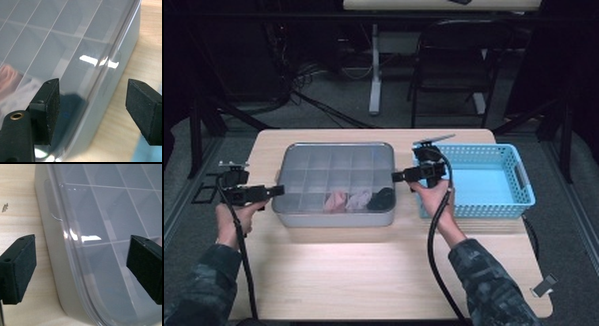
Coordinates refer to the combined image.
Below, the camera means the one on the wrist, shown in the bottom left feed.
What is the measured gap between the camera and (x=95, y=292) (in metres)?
0.11

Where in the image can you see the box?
(56, 275)

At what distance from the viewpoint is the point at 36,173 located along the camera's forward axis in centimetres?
19.8

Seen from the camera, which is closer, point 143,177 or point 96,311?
point 96,311

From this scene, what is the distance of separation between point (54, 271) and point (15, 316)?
0.203 feet

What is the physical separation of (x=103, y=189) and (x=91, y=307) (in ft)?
0.52

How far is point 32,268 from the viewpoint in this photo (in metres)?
0.10

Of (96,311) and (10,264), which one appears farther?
(96,311)

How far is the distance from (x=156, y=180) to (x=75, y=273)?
0.24 metres

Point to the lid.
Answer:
[117,214]

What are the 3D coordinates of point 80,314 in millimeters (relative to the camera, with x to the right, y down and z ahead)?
(0, 58, 123)

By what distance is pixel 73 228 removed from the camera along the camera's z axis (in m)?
0.12

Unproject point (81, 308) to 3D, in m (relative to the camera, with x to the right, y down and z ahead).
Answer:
(0.000, 0.047, 0.110)

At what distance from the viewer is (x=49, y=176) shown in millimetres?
139

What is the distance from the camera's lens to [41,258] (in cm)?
18.6

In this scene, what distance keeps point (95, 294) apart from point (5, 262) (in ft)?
0.22

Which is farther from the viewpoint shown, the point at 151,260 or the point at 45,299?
the point at 45,299

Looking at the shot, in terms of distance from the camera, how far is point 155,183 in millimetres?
258

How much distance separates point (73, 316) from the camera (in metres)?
0.15
